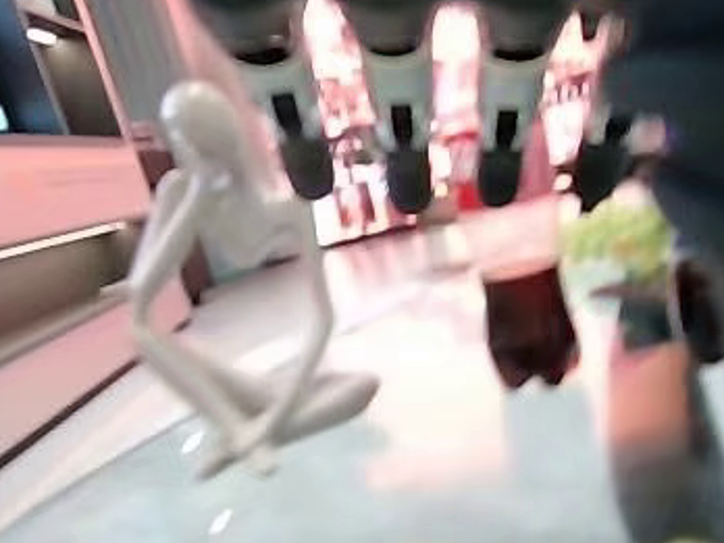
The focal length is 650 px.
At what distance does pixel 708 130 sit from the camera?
5.0 centimetres

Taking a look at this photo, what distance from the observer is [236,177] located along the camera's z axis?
373 mm

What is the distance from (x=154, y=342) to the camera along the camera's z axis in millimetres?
358

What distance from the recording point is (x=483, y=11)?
0.10 m

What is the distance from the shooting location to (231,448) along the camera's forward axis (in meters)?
0.35

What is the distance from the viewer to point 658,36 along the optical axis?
53mm

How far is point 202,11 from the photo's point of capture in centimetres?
10.3

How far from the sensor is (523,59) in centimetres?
12.6
